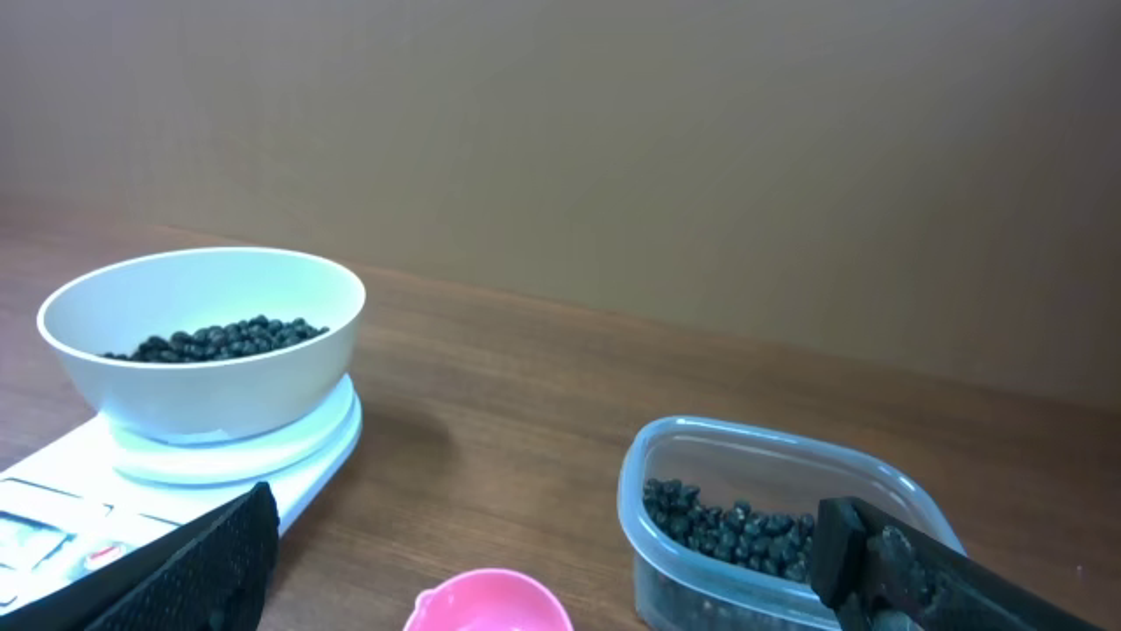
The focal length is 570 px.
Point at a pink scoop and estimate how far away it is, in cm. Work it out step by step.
Position in the image: (487, 598)
Edge pixels: (417, 599), (557, 599)
Apparent size = 557 - 417 = 140 px
True size ≈ 6.2 cm
Distance from the camera = focal length · true size / apparent size = 570 · 6.2 / 140 = 25.2 cm
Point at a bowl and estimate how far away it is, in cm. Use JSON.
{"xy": [184, 290], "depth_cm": 39.0}
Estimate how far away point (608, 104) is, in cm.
54.4
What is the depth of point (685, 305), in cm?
60.9
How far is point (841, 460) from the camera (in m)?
0.320
